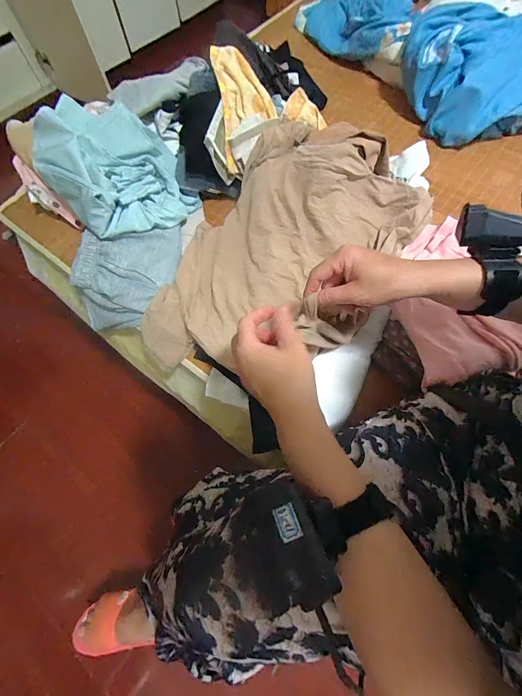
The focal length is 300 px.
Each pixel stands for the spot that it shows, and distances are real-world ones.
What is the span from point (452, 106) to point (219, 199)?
560 millimetres

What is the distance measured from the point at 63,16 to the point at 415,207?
1.725 m

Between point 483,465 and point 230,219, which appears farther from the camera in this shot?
point 230,219

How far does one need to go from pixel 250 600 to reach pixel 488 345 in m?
0.405

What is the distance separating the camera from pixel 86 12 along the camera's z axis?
4.044 feet

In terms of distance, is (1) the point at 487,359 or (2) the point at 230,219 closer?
(1) the point at 487,359

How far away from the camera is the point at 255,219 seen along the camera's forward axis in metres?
0.581

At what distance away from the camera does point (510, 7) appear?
0.824 meters

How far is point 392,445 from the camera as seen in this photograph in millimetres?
312

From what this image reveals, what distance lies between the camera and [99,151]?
0.585 m

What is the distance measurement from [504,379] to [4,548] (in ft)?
3.984

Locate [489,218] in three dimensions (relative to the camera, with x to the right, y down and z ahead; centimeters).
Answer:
(22.6, -12.8, 29.8)

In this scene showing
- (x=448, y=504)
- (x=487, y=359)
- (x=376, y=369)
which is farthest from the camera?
(x=376, y=369)

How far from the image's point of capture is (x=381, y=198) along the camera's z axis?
539mm

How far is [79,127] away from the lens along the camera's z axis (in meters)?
0.576

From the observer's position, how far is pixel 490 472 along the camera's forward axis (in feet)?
0.929

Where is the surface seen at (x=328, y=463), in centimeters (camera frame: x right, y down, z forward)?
(5.6, 9.5, 25.0)

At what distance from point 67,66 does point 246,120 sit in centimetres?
149.5

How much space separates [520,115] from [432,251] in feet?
1.710

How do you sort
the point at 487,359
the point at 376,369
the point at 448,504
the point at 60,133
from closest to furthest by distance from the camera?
the point at 448,504
the point at 487,359
the point at 376,369
the point at 60,133

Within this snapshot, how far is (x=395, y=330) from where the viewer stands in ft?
1.652

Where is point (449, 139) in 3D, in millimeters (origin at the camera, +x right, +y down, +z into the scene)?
(442, -490, 710)

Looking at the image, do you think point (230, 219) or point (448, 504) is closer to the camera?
point (448, 504)
